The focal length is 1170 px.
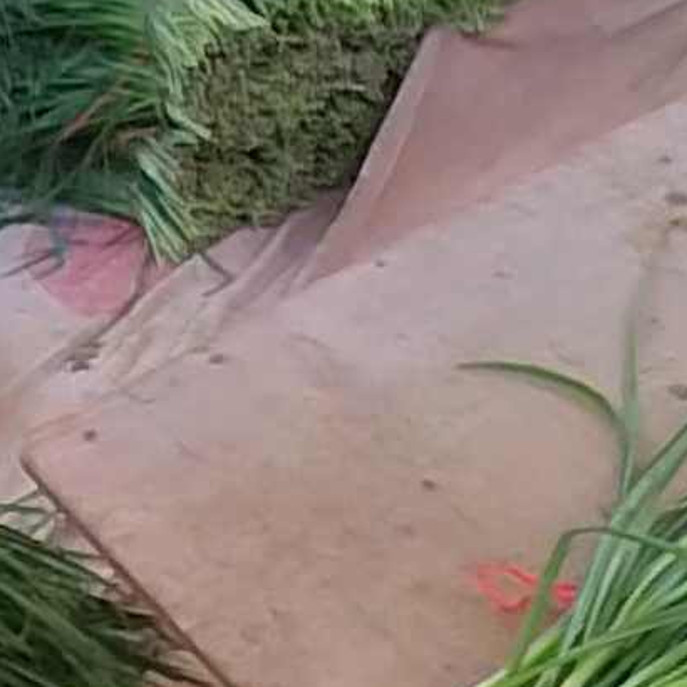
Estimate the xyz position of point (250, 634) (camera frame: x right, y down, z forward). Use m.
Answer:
(-0.038, 0.118, 0.474)

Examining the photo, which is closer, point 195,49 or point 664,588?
point 664,588

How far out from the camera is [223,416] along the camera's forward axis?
573 mm

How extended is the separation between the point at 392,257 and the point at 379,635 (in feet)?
0.802

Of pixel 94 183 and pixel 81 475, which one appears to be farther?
pixel 94 183

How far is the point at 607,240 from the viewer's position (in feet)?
2.223

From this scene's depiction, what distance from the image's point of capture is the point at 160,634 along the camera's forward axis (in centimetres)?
92.1

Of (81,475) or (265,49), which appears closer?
(81,475)

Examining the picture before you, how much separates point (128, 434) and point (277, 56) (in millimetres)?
751

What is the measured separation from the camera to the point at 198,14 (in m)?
1.180

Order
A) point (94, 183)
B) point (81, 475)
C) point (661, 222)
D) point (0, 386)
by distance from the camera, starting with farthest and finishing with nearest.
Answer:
point (94, 183) → point (0, 386) → point (661, 222) → point (81, 475)

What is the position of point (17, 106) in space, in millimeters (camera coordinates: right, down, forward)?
(-375, -272, 1354)

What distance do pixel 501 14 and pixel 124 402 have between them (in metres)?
0.936

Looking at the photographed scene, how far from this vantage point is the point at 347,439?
559mm

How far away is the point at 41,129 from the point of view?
1.365 metres

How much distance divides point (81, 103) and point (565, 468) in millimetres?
948

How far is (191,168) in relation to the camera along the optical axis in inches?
50.51

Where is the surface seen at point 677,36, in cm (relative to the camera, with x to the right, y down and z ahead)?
(44.0, -40.5, 155.1)

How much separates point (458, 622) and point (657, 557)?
0.309 ft

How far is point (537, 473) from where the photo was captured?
0.540 m

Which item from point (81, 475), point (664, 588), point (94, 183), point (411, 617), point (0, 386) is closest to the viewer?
point (664, 588)

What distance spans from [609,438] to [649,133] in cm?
27.0

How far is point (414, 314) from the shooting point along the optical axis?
621mm
